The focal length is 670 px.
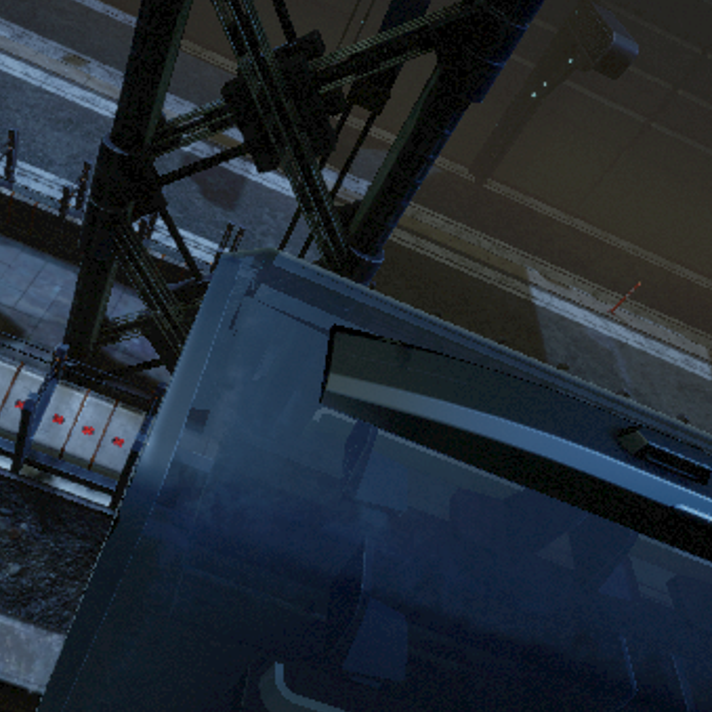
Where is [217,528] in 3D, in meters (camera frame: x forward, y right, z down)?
(4.58, -0.99, 1.20)

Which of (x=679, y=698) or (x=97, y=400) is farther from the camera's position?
(x=97, y=400)

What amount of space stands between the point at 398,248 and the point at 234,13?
986 cm

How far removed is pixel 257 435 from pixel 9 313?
3.94 metres

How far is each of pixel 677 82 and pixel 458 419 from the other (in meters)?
18.7

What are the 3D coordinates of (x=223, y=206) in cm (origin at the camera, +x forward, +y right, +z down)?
(1313, -269, -296)

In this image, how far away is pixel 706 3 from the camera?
17.3 m

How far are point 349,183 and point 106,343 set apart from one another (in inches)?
355

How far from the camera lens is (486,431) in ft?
11.1

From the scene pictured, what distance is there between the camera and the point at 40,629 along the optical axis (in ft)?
21.9

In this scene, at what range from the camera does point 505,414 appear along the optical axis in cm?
344

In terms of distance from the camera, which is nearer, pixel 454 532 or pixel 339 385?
pixel 339 385

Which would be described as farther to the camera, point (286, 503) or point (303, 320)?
point (303, 320)

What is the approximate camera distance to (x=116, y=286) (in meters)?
10.2

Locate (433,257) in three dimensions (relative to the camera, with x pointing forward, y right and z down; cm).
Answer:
(1550, 162, -220)

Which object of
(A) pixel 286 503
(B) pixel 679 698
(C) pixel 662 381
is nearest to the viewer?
(B) pixel 679 698

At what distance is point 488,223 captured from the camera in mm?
18048

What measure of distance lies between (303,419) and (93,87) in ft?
30.6

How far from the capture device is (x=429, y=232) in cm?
1622

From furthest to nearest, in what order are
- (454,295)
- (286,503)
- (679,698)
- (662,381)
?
(662,381) → (454,295) → (286,503) → (679,698)

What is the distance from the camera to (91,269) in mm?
7059

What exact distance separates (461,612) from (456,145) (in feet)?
55.3

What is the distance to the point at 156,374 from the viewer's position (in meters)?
9.33
